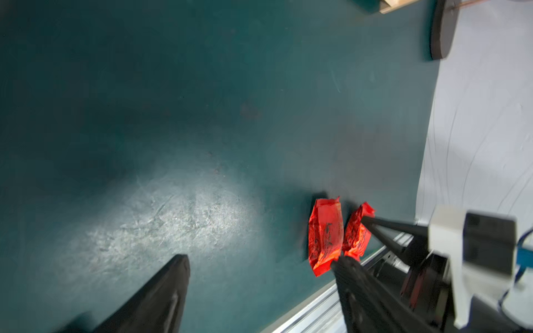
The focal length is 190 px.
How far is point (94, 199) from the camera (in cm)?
12.2
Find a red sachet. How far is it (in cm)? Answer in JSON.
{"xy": [326, 227], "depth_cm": 25.5}
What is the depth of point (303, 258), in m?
0.269
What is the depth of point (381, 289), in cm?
7.1
